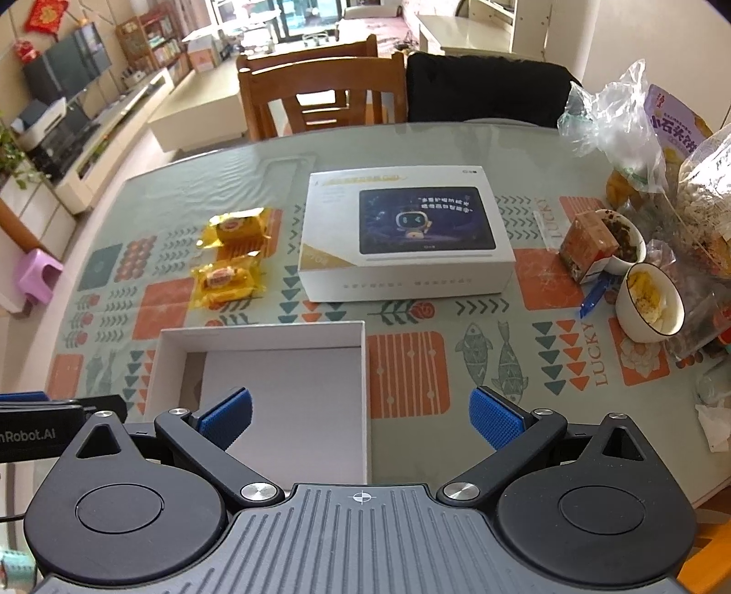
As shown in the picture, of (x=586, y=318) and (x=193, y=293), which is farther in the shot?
(x=193, y=293)

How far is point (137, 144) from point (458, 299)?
3.100 metres

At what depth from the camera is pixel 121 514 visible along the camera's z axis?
41 millimetres

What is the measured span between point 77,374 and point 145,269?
8.71 inches

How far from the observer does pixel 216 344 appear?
394mm

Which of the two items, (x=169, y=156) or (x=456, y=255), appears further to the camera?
(x=169, y=156)

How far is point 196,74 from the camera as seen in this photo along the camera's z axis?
1986 mm

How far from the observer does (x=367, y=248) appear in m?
0.381

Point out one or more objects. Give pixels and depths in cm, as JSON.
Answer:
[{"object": "patterned tablecloth", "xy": [407, 374], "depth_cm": 38.1}]

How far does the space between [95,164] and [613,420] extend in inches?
115.02

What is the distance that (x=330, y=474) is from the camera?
328 mm

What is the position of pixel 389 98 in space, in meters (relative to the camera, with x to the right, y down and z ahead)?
(0.065, -0.499, 0.682)

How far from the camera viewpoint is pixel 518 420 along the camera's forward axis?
93mm

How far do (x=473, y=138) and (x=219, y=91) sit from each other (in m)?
1.903

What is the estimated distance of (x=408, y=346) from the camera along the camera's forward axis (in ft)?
1.307

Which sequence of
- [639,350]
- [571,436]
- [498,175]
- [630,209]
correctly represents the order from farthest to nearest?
[498,175] > [630,209] > [639,350] > [571,436]

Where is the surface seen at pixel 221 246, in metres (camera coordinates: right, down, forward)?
(-0.220, -0.104, 0.502)

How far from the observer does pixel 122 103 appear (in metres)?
2.084
